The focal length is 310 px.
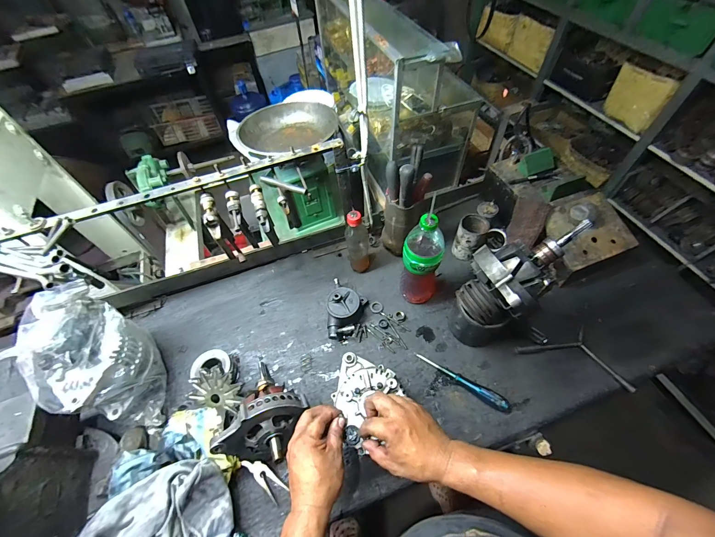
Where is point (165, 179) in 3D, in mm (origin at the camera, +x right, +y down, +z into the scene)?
(-564, -259, 901)

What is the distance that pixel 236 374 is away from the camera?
0.683 m

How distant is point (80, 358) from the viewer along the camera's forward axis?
19.78 inches

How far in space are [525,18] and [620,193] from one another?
102.3 cm

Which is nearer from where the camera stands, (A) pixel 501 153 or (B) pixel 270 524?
(B) pixel 270 524

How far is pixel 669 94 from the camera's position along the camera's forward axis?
1.158 m

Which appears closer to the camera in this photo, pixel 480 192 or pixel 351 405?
pixel 351 405

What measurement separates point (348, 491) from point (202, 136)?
103.32 inches

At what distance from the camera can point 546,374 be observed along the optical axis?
63.9 cm

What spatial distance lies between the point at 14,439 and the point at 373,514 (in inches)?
42.03

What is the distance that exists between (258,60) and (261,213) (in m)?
2.453

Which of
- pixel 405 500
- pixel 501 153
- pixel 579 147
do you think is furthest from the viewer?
pixel 579 147

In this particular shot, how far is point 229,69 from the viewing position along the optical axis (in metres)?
2.325

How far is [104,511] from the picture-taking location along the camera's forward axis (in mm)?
477

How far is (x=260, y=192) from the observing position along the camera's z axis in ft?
1.926

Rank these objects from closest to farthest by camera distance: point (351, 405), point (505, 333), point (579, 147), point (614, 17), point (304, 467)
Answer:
1. point (304, 467)
2. point (351, 405)
3. point (505, 333)
4. point (614, 17)
5. point (579, 147)

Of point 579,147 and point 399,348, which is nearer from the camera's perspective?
point 399,348

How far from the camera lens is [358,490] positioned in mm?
557

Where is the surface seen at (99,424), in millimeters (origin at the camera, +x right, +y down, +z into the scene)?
(-522, 315, 620)

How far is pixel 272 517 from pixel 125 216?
32.09 inches

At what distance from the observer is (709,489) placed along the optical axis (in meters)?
1.197

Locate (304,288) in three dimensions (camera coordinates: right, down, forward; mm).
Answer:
(-135, 51, 787)

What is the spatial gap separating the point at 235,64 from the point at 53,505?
2709 mm
